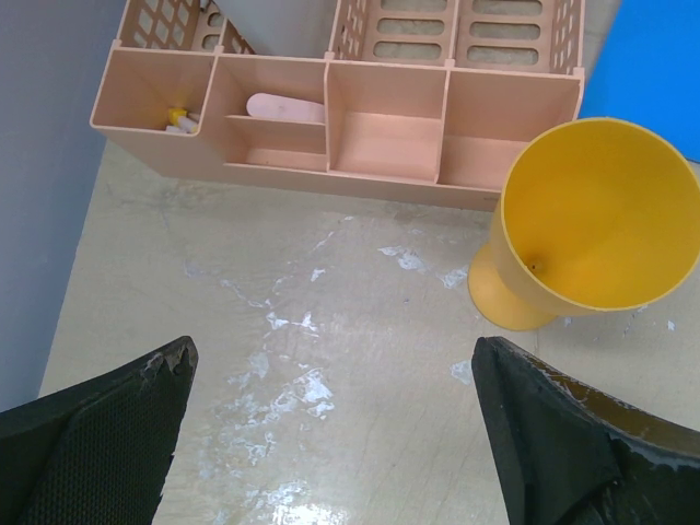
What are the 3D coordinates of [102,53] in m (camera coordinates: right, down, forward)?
(-0.231, -0.195, 0.446)

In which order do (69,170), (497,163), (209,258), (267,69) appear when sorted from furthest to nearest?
(69,170)
(209,258)
(497,163)
(267,69)

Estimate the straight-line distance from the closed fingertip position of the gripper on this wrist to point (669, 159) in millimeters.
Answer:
160

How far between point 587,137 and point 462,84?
0.413 feet

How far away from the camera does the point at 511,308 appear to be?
0.34m

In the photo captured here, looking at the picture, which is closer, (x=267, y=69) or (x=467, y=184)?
(x=267, y=69)

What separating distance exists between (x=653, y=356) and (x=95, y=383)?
0.35 m

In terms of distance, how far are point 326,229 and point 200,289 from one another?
11.4cm

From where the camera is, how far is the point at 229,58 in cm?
32.9

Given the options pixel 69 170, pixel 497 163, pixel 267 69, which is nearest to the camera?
pixel 267 69

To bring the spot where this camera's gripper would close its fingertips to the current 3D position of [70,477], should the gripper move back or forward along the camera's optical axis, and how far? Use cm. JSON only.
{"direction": "back", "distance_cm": 6.1}

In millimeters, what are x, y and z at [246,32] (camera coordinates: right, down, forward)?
(-70, -156, 322)

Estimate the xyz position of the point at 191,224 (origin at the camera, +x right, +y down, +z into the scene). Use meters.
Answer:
(-0.134, -0.032, 0.404)

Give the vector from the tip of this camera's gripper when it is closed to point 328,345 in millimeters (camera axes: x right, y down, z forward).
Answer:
(-14, 37, 214)

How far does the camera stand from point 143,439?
0.12 metres

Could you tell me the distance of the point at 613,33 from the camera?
0.37m

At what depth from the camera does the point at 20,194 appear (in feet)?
1.26

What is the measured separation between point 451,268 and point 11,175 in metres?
0.35

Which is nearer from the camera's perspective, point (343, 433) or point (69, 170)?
point (343, 433)

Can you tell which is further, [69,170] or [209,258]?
[69,170]

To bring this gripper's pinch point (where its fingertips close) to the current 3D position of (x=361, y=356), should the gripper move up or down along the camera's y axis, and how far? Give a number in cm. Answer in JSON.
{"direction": "down", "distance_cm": 4.4}

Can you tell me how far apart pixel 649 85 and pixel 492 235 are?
0.25 meters

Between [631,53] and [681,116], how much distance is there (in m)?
0.07

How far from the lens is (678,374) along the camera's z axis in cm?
31.6

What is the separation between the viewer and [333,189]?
37.6cm

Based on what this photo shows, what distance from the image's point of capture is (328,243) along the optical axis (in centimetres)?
38.0

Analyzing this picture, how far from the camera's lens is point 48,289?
0.42 meters
